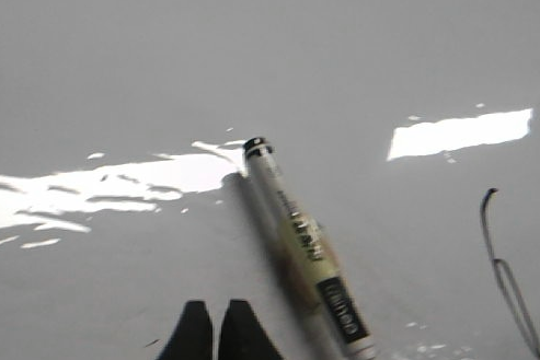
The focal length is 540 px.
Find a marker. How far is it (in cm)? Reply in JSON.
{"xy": [309, 254], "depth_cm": 24.9}
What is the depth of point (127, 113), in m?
0.287
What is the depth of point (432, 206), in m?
0.329
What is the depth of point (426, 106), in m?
0.379
